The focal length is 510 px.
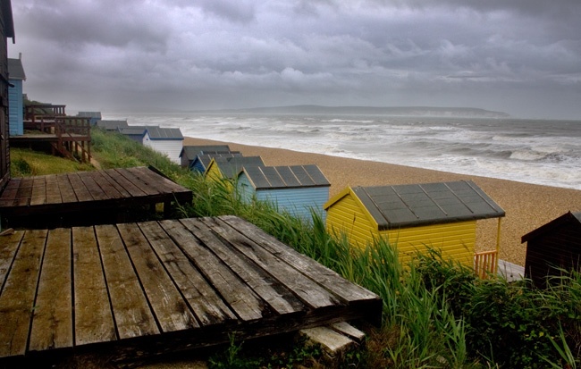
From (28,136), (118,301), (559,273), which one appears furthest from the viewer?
(28,136)

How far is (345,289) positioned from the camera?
11.1 feet

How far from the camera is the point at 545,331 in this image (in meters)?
4.97

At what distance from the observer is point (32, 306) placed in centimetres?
295

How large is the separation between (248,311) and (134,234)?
219 cm

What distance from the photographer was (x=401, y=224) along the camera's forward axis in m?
10.2

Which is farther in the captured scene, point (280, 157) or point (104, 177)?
point (280, 157)

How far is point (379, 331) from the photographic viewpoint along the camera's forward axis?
338cm

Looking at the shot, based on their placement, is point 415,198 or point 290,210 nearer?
point 415,198

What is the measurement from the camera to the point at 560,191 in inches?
1163

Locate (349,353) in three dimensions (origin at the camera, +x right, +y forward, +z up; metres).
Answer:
(0.34, 2.89, -0.96)

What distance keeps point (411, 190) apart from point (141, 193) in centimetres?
612

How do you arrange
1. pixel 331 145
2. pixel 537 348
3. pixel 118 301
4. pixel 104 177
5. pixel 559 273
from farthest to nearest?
pixel 331 145 → pixel 559 273 → pixel 104 177 → pixel 537 348 → pixel 118 301

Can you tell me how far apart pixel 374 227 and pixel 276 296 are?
7.06 m

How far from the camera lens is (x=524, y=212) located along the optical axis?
2398 cm

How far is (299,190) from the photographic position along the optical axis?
15.2 meters

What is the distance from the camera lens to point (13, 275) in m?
3.49

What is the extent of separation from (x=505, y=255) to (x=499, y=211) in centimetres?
600

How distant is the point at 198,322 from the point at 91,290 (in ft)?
2.81

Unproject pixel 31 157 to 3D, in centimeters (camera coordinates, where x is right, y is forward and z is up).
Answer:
(-819, 1612, 85)

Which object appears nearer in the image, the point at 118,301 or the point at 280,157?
the point at 118,301

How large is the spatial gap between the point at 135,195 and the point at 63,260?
3.14m

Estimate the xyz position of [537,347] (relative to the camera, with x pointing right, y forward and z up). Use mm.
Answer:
(2451, 5051, -1613)
